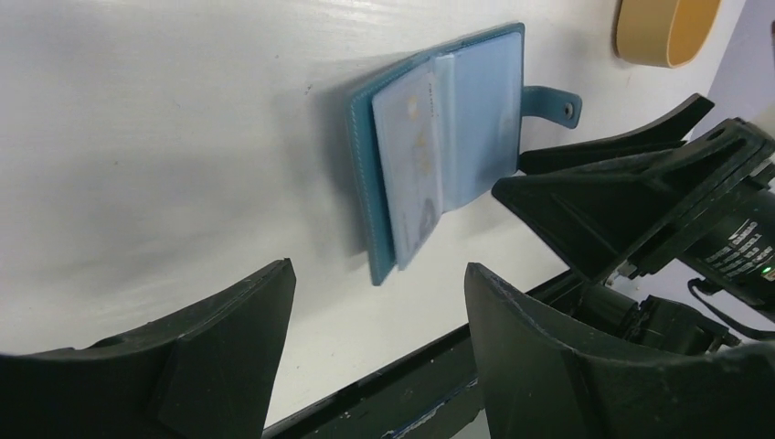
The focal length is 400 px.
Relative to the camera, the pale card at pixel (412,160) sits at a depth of 209mm.
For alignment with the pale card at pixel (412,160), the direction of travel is right.
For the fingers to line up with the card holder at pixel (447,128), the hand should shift 35mm to the right.
